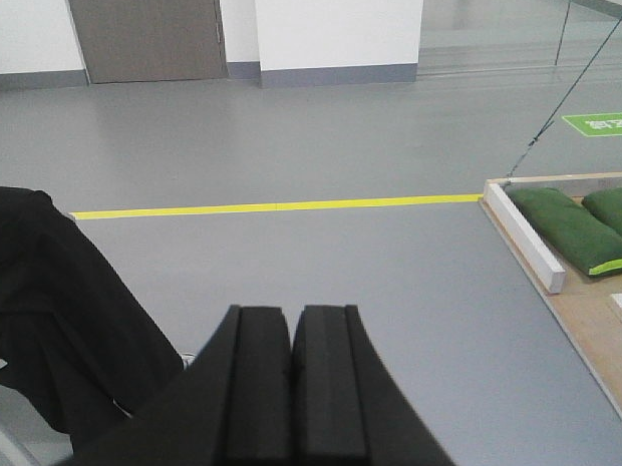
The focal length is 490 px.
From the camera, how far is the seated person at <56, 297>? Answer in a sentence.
The camera sees the seated person at <56, 297> at a depth of 71.2 cm.
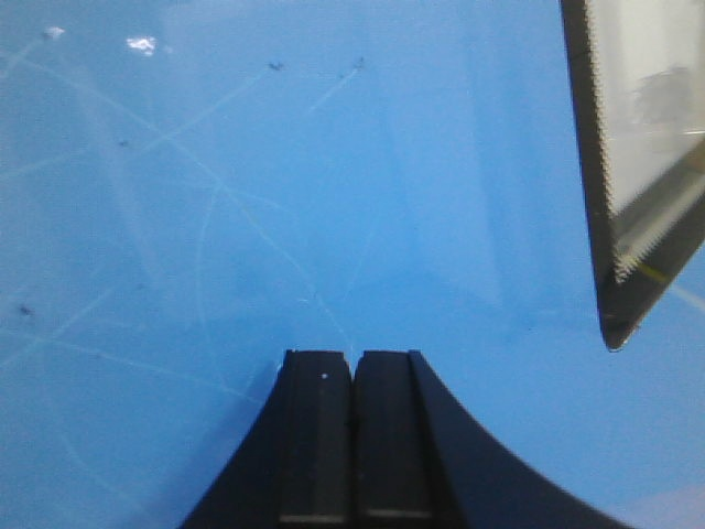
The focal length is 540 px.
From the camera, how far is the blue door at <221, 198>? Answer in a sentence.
The camera sees the blue door at <221, 198> at a depth of 11.5 cm.
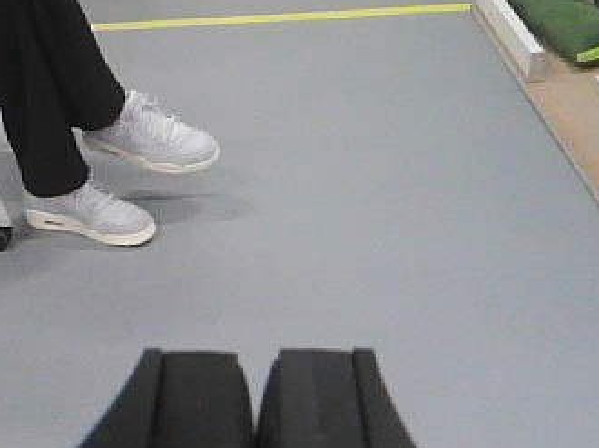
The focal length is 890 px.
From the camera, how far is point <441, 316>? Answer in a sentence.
The camera sees point <441, 316> at a depth of 150.6 cm.
